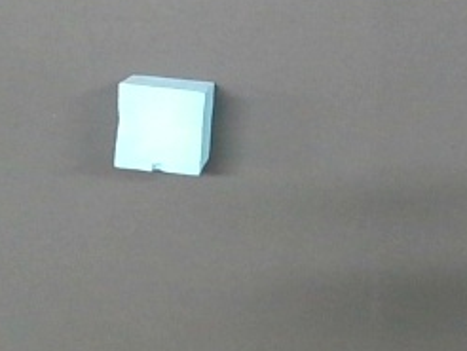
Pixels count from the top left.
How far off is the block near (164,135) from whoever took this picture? about 505 millimeters
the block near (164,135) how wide about 62 millimeters
